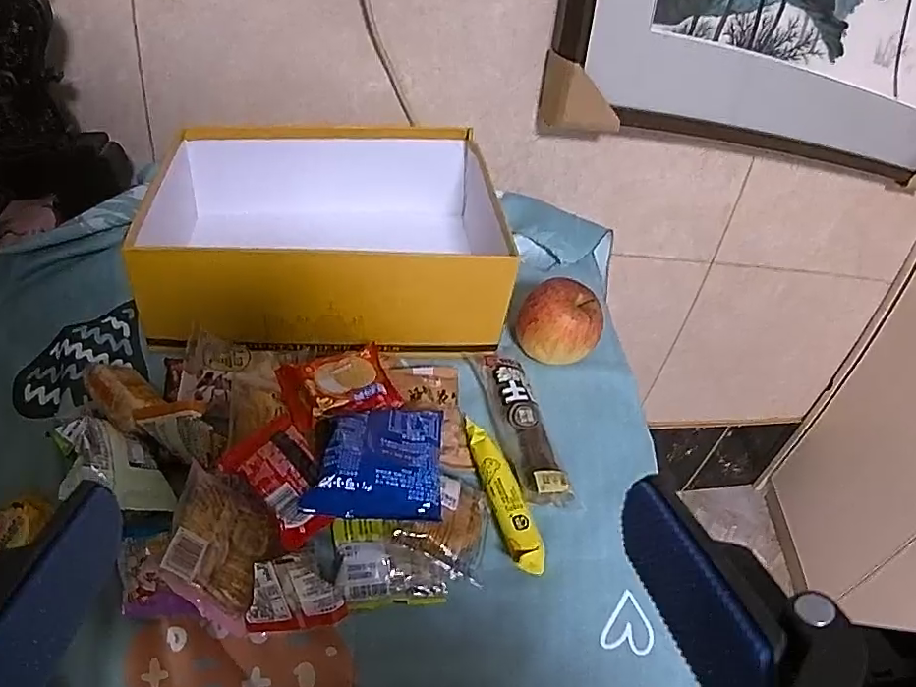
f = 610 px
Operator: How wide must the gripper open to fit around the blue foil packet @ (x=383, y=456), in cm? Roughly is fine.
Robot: Edge to edge, the blue foil packet @ (x=383, y=456) spans 8cm.
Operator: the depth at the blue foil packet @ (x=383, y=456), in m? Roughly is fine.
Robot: The blue foil packet @ (x=383, y=456) lies at roughly 0.39m from the camera.
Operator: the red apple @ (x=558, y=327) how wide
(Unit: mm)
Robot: The real width of the red apple @ (x=558, y=327) is roughly 75mm.
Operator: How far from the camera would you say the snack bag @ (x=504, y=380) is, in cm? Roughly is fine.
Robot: Seen from the camera, the snack bag @ (x=504, y=380) lies at a depth of 49cm.
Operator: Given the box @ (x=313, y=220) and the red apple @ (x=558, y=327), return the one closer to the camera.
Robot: Of the two, the box @ (x=313, y=220) and the red apple @ (x=558, y=327), the one nearest the camera is the red apple.
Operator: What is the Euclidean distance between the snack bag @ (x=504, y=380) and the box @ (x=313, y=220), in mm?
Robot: A string stretched from the snack bag @ (x=504, y=380) to the box @ (x=313, y=220) would measure 304mm.
